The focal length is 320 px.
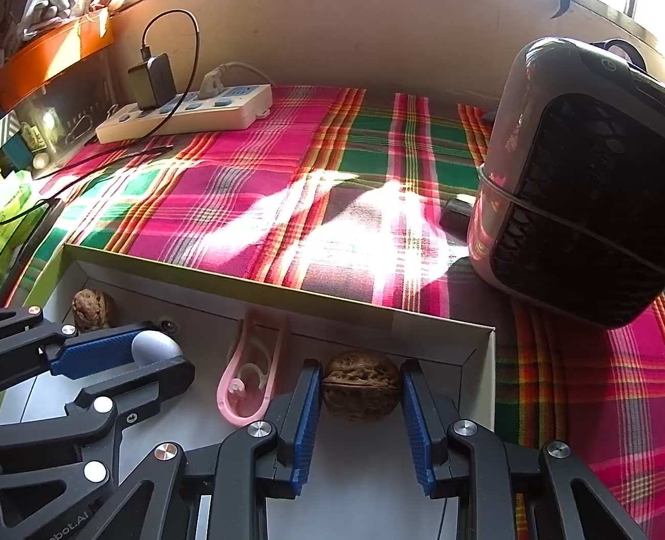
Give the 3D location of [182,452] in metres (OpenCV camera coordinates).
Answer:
(-0.041, 0.047, 0.066)

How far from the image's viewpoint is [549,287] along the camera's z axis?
4.86 inches

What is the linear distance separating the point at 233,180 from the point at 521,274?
201 millimetres

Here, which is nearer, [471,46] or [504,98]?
[504,98]

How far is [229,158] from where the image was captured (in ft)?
0.820

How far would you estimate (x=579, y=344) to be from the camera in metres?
0.130

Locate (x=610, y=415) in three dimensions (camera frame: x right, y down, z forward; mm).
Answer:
(144, 75, 102)

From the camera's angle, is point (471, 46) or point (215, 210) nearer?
point (215, 210)

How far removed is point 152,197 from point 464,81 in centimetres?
37.9

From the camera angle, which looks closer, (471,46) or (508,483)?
(508,483)

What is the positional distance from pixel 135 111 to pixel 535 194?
1.456 feet

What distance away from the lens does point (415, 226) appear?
18.6cm

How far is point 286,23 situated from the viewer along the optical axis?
1.071 feet

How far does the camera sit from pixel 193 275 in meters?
0.127

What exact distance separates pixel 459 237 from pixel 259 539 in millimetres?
181

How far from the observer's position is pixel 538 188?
0.099m

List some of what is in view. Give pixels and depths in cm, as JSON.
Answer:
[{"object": "brown walnut", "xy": [361, 392], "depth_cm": 10.3}, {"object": "ball", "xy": [155, 346], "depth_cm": 11.6}]

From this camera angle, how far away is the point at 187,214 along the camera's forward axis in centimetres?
20.4
